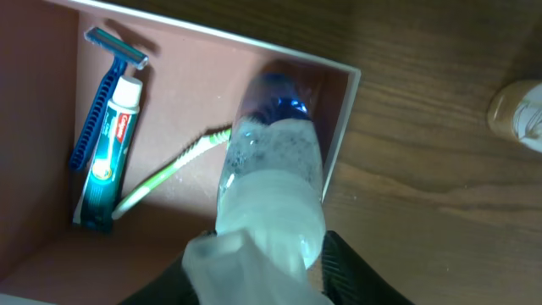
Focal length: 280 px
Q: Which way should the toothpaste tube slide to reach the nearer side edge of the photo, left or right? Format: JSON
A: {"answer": "left"}
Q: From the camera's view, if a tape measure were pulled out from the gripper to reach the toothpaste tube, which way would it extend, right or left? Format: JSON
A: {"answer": "left"}
